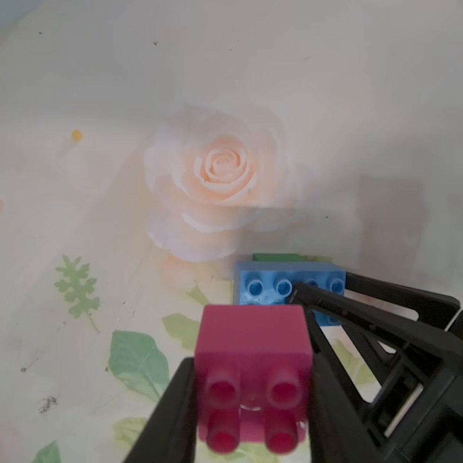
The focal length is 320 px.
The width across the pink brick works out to 30mm.
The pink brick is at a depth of 89mm.
